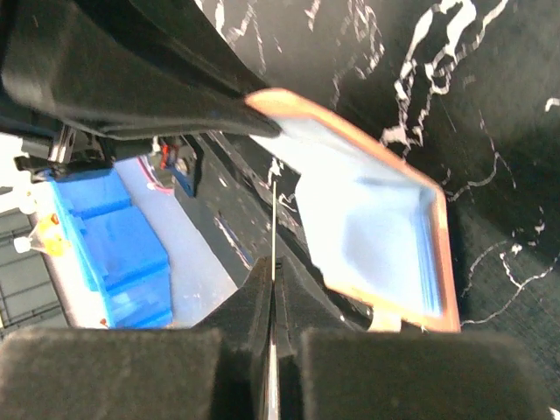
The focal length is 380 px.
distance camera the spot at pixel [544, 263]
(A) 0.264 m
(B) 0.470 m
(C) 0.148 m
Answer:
C
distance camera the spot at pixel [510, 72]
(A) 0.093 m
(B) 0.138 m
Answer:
B
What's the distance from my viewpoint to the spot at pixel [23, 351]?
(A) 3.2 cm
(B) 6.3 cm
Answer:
A
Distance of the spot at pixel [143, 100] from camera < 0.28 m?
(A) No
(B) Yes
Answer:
B
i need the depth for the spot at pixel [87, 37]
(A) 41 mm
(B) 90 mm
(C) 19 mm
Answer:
B
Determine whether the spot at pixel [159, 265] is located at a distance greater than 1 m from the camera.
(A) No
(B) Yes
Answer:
A
